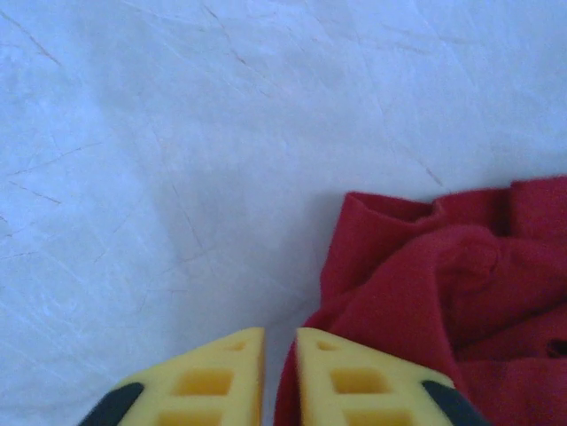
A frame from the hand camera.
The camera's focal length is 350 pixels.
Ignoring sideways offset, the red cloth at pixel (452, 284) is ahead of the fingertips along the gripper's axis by 32 millimetres.
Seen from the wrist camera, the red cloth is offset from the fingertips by 61 millimetres to the right.
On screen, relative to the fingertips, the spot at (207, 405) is lower.
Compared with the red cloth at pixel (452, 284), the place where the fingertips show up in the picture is lower.
